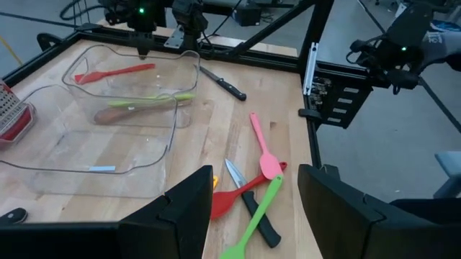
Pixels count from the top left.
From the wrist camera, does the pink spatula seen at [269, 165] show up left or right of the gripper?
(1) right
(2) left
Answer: 1
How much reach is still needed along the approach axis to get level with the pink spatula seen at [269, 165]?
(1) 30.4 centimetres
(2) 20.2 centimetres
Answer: 1
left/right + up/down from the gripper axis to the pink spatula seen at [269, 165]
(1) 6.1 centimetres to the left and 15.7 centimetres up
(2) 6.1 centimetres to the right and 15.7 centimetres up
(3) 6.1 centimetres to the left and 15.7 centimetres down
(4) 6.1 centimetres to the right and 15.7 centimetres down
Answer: 4
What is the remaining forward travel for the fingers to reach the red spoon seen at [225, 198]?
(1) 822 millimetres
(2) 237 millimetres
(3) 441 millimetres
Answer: 2
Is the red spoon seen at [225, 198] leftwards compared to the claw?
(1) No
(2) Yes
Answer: 2
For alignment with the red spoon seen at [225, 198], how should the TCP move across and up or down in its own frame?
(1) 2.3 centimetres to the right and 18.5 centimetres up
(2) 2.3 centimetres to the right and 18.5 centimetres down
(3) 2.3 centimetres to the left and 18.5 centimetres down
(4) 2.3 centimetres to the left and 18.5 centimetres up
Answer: 3
